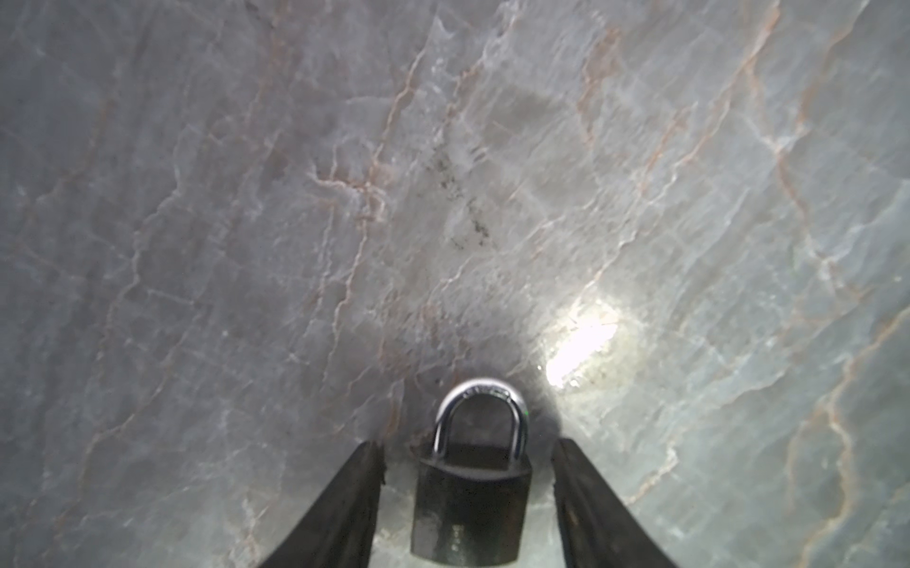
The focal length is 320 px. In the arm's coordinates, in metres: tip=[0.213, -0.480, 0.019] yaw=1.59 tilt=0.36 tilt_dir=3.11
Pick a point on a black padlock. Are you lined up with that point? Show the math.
Black padlock: at (472, 480)
Spot straight below the gripper: (458, 464)
Gap right in the picture ≈ 0.003 m
Gap up in the picture ≈ 0.001 m
Picture right, in the arm's axes = (cos(yaw), sin(yaw)) = (cos(1.59), sin(1.59)) = (-0.019, 1.000)
Picture up, in the arm's axes = (-sin(yaw), cos(yaw)) = (-1.000, -0.019)
Move = gap right × picture right + gap up × picture up = 0.003 × (-0.019, 1.000) + 0.001 × (-1.000, -0.019) = (-0.001, 0.003) m
Target = tip + move = (0.213, -0.480) + (-0.001, 0.003) = (0.212, -0.477) m
Distance to move = √((-0.001)² + 0.003²) = 0.003 m
Lined up (within 0.02 m)? 0.003 < 0.02, so yes
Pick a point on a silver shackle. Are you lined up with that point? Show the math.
Silver shackle: at (485, 385)
Spot straight below the gripper: (458, 464)
Gap right in the picture ≈ 0.007 m
Gap up in the picture ≈ 0.023 m
Picture right, in the arm's axes = (cos(yaw), sin(yaw)) = (cos(1.59), sin(1.59)) = (-0.019, 1.000)
Picture up, in the arm's axes = (-sin(yaw), cos(yaw)) = (-1.000, -0.019)
Move = gap right × picture right + gap up × picture up = 0.007 × (-0.019, 1.000) + 0.023 × (-1.000, -0.019) = (-0.023, 0.007) m
Target = tip + move = (0.213, -0.480) + (-0.023, 0.007) = (0.190, -0.473) m
Distance to move = √((-0.023)² + 0.007²) = 0.024 m
Lined up (within 0.02 m)? 0.024 ≥ 0.02, so no
